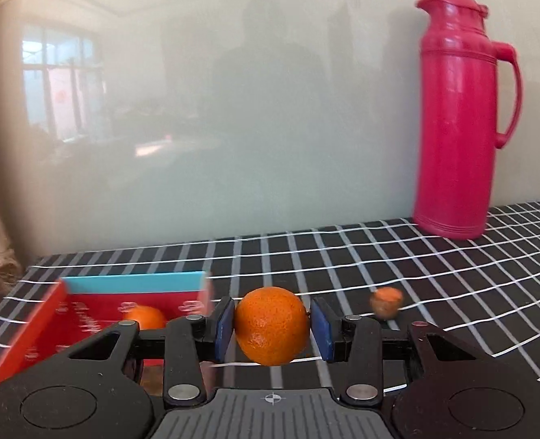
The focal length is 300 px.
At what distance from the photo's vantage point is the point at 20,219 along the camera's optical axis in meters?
0.44

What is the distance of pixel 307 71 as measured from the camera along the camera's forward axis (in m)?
0.40

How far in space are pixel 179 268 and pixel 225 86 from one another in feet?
0.85

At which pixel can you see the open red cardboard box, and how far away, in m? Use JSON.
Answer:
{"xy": [83, 308], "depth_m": 0.267}

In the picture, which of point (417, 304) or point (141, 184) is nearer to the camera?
point (417, 304)

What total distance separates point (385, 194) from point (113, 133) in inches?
17.60

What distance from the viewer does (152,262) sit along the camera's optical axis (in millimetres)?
394

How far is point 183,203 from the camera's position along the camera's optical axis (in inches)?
18.21

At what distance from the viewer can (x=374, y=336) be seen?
0.275 feet

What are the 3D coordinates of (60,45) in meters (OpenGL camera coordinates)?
(-0.341, 0.287, -0.345)

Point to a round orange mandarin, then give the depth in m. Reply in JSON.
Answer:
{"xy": [272, 324], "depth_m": 0.117}

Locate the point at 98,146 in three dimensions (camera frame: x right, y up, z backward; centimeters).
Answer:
(-27.2, 11.8, -41.7)

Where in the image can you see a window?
(58,72)

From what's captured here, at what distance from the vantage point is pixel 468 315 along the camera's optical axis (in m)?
0.24

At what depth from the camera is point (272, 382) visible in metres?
0.21

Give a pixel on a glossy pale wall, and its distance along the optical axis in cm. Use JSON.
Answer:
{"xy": [233, 113], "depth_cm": 41.9}

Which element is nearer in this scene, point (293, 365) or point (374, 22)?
point (293, 365)

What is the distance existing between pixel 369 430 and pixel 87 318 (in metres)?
0.32

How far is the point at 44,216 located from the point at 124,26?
0.36 meters

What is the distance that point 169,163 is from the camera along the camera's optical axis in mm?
439
